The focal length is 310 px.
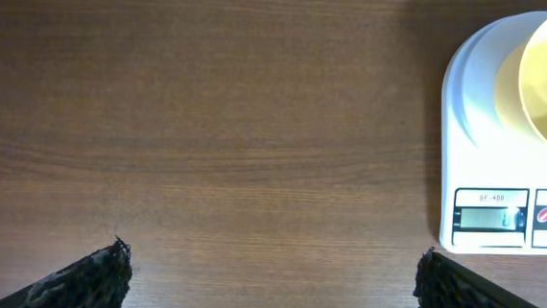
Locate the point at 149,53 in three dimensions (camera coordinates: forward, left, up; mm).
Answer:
(319, 126, 103)

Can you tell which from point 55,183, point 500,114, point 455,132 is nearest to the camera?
point 500,114

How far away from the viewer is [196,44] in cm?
31.8

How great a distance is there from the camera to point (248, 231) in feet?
1.00

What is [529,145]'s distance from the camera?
9.24 inches

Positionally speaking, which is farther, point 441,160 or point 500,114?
point 441,160

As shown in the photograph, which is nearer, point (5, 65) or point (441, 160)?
point (441, 160)

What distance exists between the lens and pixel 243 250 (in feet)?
1.00

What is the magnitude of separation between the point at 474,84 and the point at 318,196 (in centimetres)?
17.2

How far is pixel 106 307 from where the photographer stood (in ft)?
0.28

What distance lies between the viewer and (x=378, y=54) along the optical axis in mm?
312

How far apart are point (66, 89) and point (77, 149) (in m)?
0.06

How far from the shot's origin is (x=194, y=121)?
0.31 meters

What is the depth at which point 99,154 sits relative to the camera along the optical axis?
1.030 ft

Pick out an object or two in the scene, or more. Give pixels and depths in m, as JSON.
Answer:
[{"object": "grey display", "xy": [489, 217], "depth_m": 0.281}]

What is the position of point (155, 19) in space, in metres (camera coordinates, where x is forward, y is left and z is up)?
(0.321, 0.120, 0.138)

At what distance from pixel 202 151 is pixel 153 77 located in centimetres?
9.1

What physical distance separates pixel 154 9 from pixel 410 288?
380 millimetres
